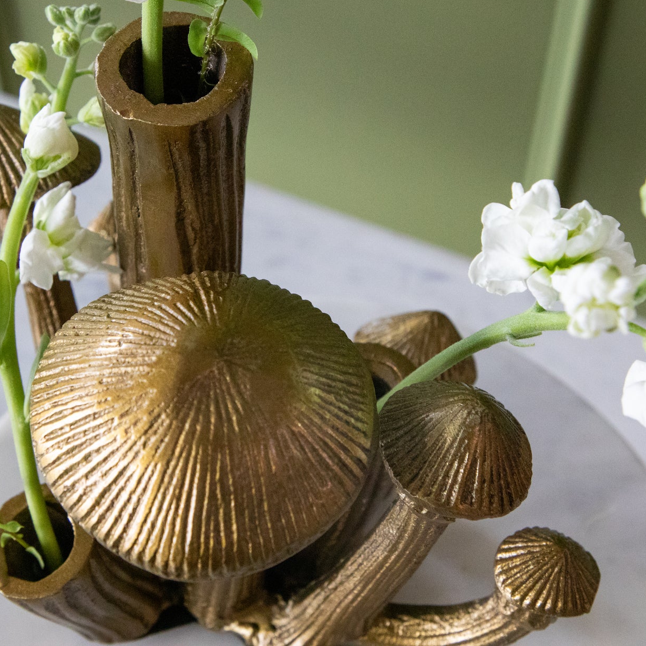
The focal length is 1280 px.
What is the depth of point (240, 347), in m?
0.308
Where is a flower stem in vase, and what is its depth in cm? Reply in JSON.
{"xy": [154, 20], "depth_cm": 31.8}
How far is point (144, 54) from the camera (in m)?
0.327
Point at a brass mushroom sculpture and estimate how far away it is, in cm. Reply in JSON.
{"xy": [205, 428], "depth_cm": 29.7}
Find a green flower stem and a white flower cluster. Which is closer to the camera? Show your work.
Green flower stem: pixel (14, 377), depth ≈ 34.6 cm
White flower cluster: pixel (559, 259), depth ≈ 29.8 cm
Compare the depths: 29.8 < 34.6
Answer: white flower cluster
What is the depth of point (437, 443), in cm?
31.8
